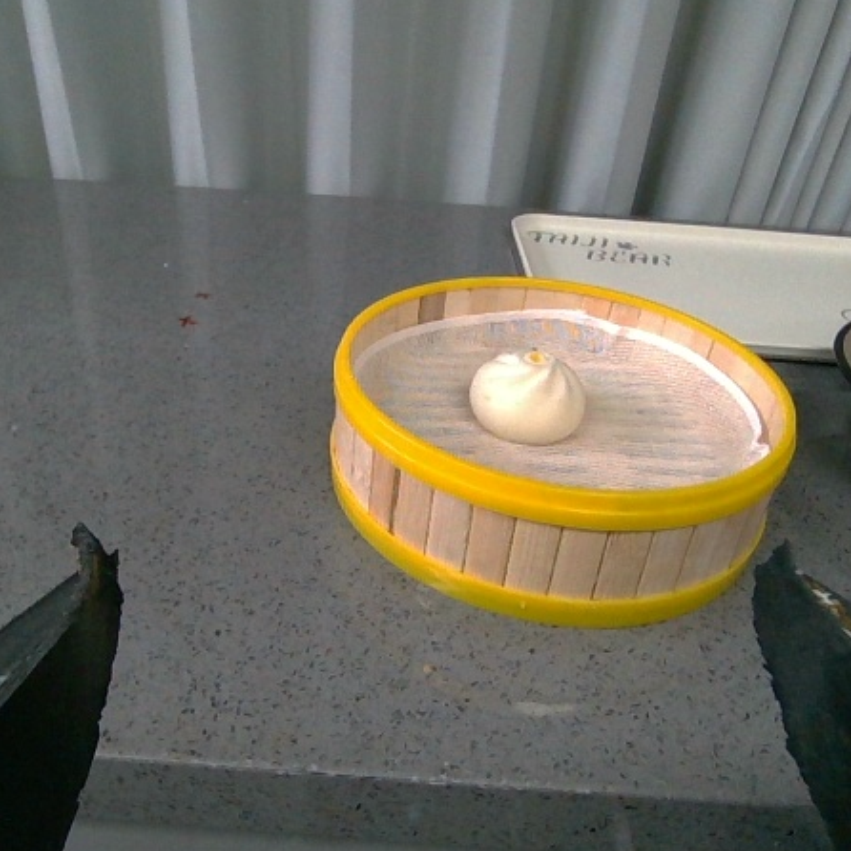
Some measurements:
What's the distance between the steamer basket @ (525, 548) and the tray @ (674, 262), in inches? 20.0 in
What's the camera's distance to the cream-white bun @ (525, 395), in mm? 368 mm
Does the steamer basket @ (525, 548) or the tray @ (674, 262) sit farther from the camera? The tray
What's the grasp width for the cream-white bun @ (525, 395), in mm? 55 mm
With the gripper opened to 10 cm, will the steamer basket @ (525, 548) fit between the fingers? No
